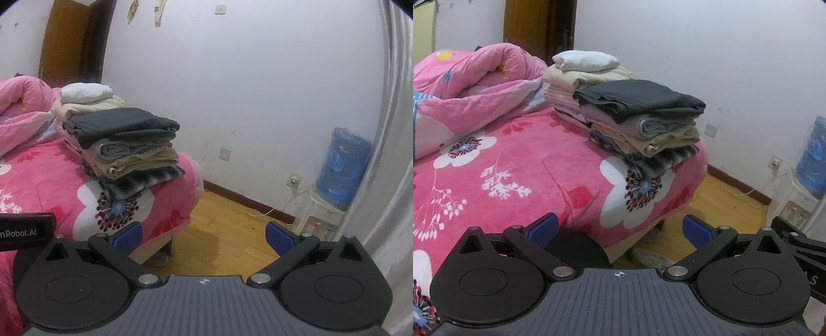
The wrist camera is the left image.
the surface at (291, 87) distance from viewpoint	94.5cm
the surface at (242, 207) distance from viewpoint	131.8cm
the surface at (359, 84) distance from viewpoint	72.7cm
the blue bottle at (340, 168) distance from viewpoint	75.1cm
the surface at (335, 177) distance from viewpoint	78.0cm
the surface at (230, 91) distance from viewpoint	113.0cm
